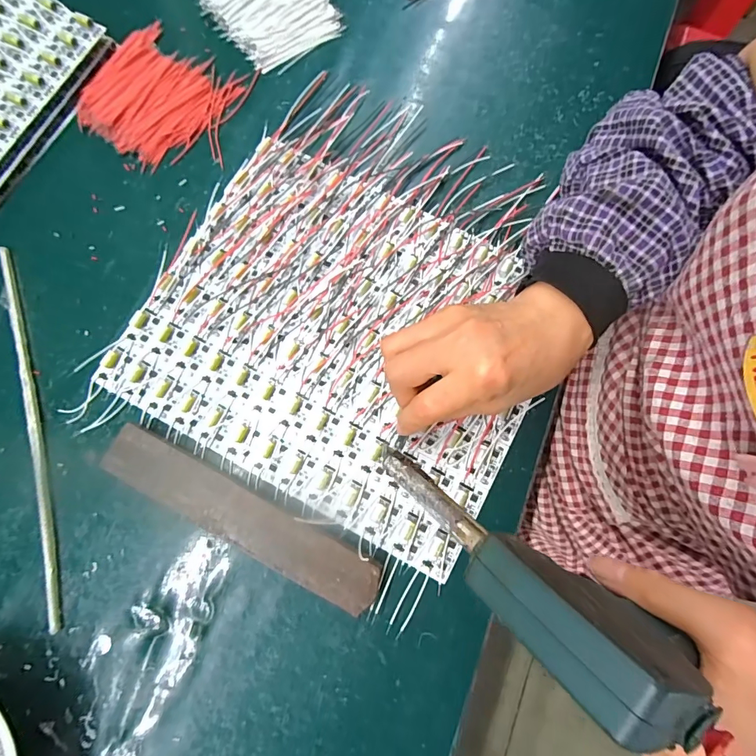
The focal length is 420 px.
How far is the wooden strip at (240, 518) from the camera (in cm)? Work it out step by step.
Edges: (111, 443), (376, 595)
Physical size: about 20.5 cm
Size in pixels = sqrt((376 - 111)^2 + (595 - 443)^2) = 305 px
Distance from the camera = focal length * physical size / size in pixels = 420 * 20.5 / 305 = 28.2 cm
